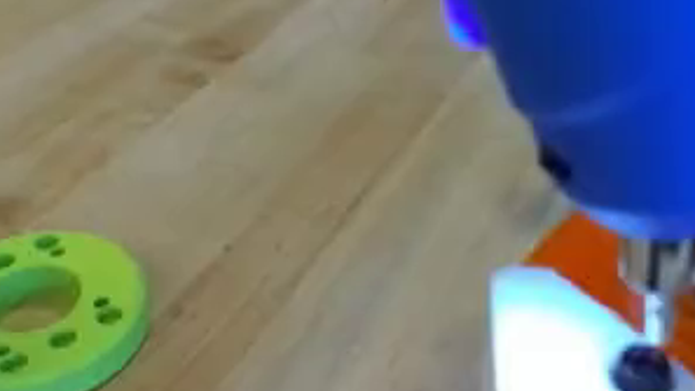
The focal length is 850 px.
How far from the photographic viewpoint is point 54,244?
1.325ft

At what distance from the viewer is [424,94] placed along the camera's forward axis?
535 mm

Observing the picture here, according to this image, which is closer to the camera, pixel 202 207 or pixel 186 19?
pixel 202 207

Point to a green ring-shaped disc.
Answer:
(31, 314)

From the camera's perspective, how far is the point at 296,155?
48.2 cm

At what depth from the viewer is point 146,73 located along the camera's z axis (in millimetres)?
550

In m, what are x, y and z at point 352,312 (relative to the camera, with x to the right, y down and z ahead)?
(0.003, 0.053, 0.389)

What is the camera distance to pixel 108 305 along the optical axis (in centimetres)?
36.8

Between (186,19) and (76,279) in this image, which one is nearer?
(76,279)

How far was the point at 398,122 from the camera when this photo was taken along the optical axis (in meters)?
0.511

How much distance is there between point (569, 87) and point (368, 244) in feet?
1.111

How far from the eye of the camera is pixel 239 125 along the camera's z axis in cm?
50.7

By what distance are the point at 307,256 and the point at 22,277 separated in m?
0.123

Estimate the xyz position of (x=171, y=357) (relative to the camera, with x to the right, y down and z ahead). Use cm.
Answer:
(-7.2, 6.7, 37.1)

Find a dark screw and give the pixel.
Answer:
(640, 371)

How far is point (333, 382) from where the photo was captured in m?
0.359

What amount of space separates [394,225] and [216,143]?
0.395 feet

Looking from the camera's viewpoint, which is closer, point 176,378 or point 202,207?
point 176,378

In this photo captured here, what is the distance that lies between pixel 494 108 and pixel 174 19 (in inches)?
9.31
